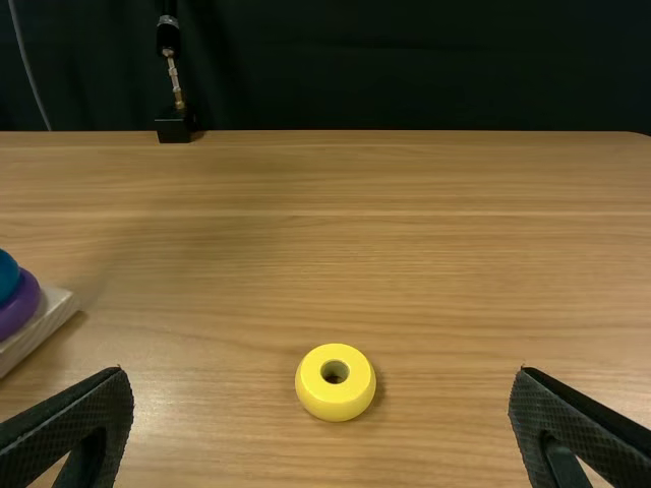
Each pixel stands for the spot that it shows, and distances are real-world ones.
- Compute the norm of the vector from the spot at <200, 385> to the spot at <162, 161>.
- 0.363 metres.
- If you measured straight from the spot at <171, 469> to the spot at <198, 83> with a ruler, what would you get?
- 0.630 metres.
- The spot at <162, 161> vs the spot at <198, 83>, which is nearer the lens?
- The spot at <162, 161>.
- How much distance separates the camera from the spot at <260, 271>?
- 0.345 metres.
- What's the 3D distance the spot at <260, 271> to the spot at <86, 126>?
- 0.600 metres.
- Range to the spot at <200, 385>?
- 0.256 metres.
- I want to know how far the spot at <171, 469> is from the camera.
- 0.215 metres.
